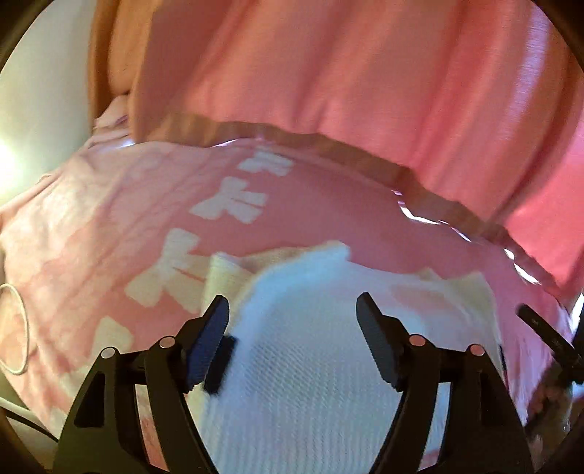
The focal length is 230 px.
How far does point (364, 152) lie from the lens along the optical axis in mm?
452

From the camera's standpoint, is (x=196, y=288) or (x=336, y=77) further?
(x=336, y=77)

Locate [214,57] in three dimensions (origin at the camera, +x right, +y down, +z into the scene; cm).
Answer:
(-14.1, -31.8, 28.3)

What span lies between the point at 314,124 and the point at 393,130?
165mm

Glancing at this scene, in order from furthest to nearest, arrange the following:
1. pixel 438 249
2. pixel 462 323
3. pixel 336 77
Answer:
pixel 438 249
pixel 336 77
pixel 462 323

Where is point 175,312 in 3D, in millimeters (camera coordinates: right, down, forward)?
(-120, 76, 197)

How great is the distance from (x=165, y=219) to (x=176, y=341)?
252 mm

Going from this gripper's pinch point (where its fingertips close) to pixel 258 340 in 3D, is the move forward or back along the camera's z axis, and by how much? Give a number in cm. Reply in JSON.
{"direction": "forward", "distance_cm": 6.4}

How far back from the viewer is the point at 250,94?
342mm

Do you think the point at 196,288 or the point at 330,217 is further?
the point at 330,217

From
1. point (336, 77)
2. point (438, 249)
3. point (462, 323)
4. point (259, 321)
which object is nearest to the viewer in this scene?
point (259, 321)

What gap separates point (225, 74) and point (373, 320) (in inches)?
16.60

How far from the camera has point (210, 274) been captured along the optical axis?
22.1 cm

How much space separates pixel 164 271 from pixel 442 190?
1.743 ft

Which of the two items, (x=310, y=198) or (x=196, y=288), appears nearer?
(x=196, y=288)

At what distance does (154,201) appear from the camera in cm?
28.7

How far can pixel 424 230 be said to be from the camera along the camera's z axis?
17.52 inches

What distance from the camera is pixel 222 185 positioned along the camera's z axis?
13.98 inches

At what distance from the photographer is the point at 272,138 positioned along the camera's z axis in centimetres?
43.5

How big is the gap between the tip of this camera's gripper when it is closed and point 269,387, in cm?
10.6

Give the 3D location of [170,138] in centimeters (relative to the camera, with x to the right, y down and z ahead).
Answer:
(-25.1, -20.2, 37.7)

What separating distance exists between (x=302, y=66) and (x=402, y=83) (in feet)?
0.622

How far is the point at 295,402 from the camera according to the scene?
0.525ft

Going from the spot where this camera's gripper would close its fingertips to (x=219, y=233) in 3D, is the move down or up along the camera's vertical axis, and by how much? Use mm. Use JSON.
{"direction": "up", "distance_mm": 40}

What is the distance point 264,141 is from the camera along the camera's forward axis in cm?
44.5

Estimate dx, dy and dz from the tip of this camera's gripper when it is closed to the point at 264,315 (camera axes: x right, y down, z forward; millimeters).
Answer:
(-29, 42, 81)

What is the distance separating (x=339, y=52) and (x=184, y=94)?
0.295m
